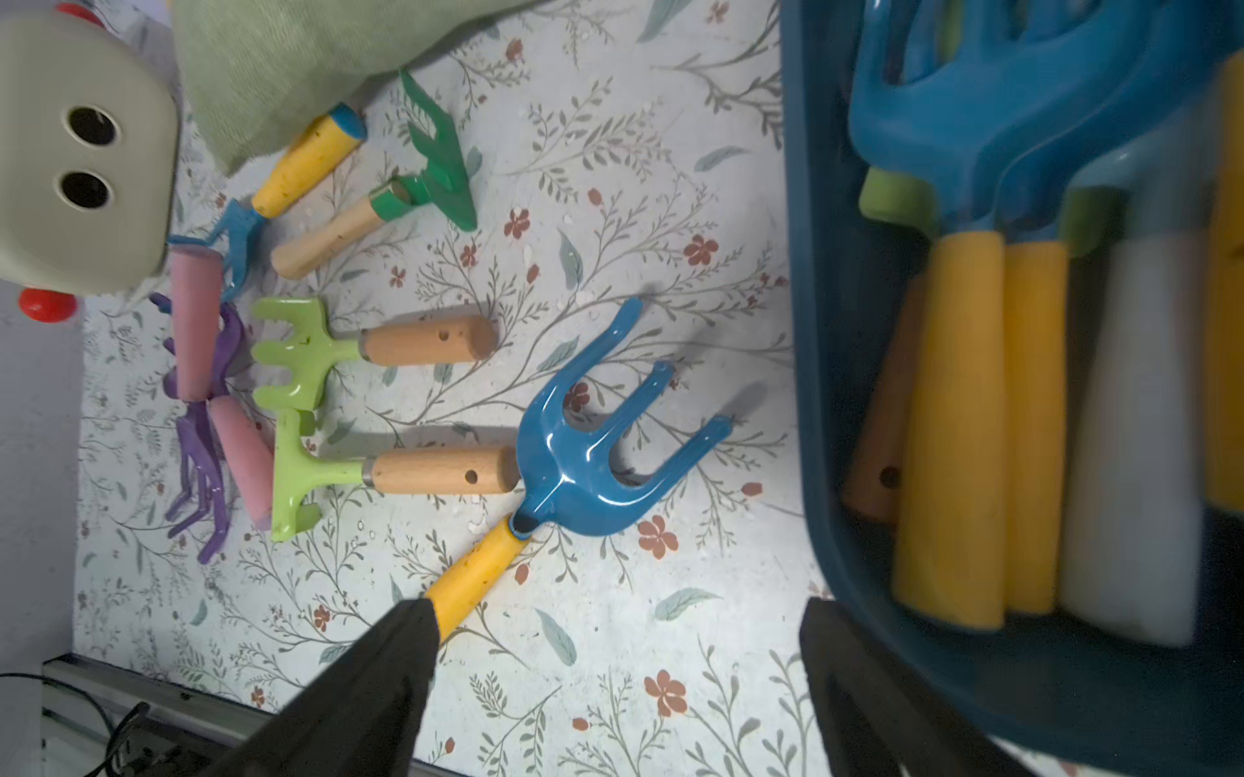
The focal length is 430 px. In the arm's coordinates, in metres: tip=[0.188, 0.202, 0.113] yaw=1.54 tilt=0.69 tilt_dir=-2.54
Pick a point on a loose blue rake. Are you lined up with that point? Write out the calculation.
Loose blue rake: pixel (538, 512)
Going straight down, the gripper lands at: (725, 525)
Gap right in the image ≈ -0.084 m
Gap up in the image ≈ 0.000 m
Image right, in the arm's axes = (cos(yaw), sin(yaw)) = (cos(1.54), sin(1.54)) = (0.031, 1.000)
Image up, in the arm's axes = (-sin(yaw), cos(yaw)) = (-1.000, 0.031)
Move = gap right · image right + gap up · image up = -0.084 · (0.031, 1.000) + 0.000 · (-1.000, 0.031) = (-0.003, -0.084) m
New position = tip + move = (0.188, 0.202) + (-0.003, -0.084) = (0.185, 0.118) m
Distance to move = √((-0.003)² + (-0.084)²) = 0.084 m
Lined up (within 0.02 m)? 0.084 ≥ 0.02, so no
